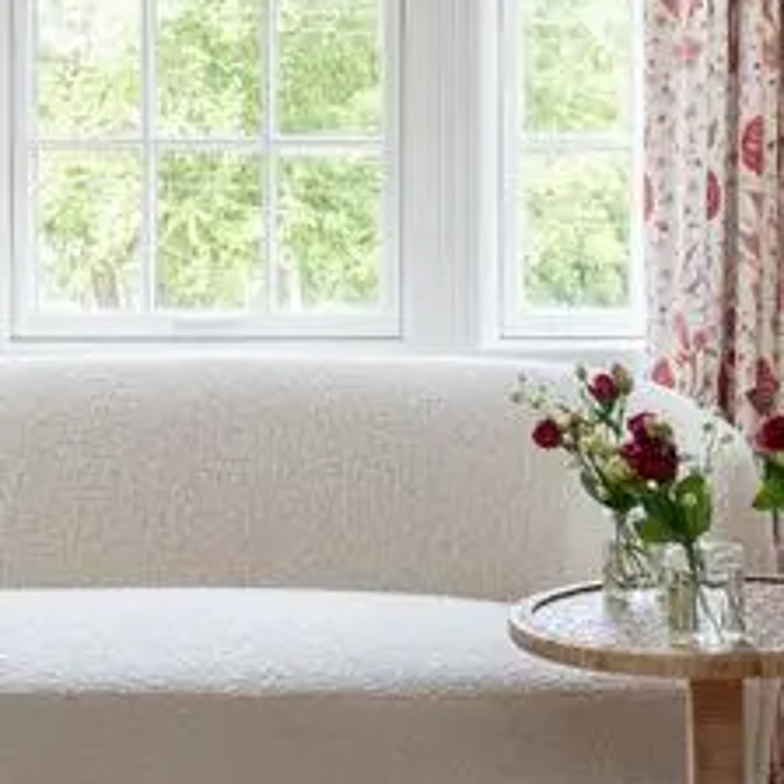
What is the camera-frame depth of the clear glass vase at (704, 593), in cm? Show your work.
Opposite edges: (711, 542), (711, 646)
Actual size across the line of sight ~ 13.9 cm
Size in pixels = 646 - 542 = 104 px
Focal length ~ 2190 px
Distance from the camera = focal length * actual size / size in pixels = 2190 * 13.9 / 104 = 292.7 cm
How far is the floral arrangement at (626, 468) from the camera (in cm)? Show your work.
Opposite edges: (555, 382), (694, 565)
Actual size across the line of sight ~ 30.3 cm
Size in pixels = sqrt((694 - 555)**2 + (565 - 382)**2) = 230 px
Distance from the camera = focal length * actual size / size in pixels = 2190 * 30.3 / 230 = 288.5 cm
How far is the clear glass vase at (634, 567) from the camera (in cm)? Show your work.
Opposite edges: (627, 517), (627, 608)
Actual size across the line of sight ~ 12.7 cm
Size in pixels = 608 - 517 = 91 px
Distance from the camera = focal length * actual size / size in pixels = 2190 * 12.7 / 91 = 305.6 cm
